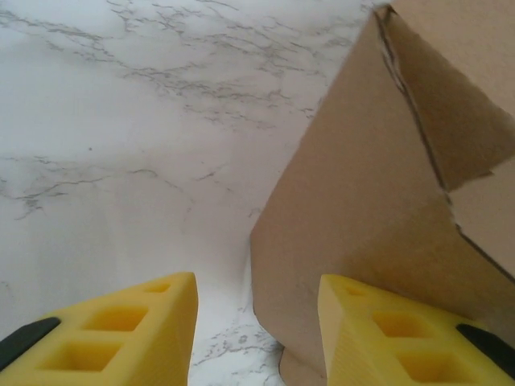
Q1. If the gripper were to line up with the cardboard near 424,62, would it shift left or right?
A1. right

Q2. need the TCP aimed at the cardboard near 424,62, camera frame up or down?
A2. up

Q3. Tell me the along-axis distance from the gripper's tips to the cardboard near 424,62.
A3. 0.8 centimetres

